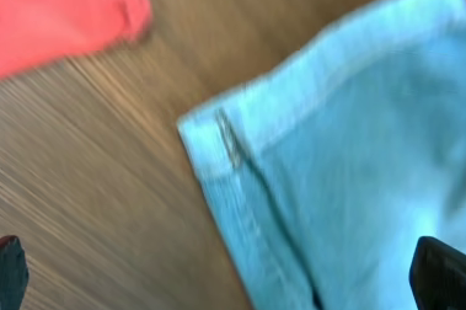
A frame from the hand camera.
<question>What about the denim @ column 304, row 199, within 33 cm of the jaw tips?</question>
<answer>Yep</answer>
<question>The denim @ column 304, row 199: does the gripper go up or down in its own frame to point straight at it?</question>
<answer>Down</answer>
